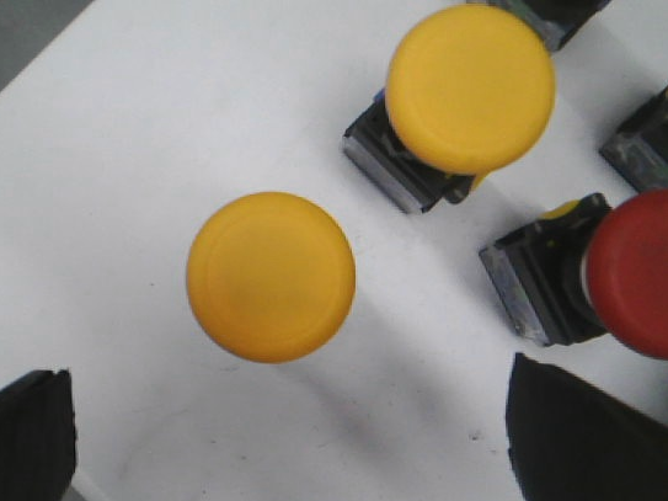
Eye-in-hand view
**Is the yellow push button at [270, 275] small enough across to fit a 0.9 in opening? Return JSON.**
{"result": false}

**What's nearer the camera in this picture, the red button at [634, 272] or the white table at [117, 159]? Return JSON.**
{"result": "red button"}

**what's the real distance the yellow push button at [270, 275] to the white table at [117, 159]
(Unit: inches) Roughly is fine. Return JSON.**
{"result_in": 4}

